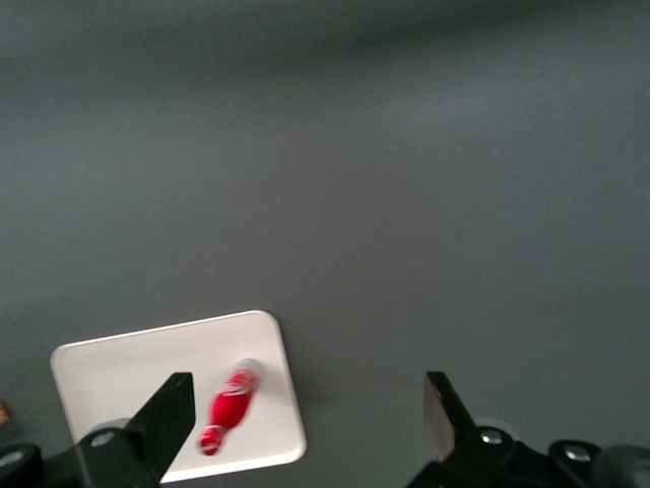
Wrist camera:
In this image, the depth of point x=521, y=270 is roughly 0.589 meters.
Point x=471, y=182 lies at roughly 0.574 meters from the camera.
In this image, the depth of point x=60, y=191 is roughly 0.575 meters.
From where the picture was taken, point x=356, y=124 is about 0.568 meters away.
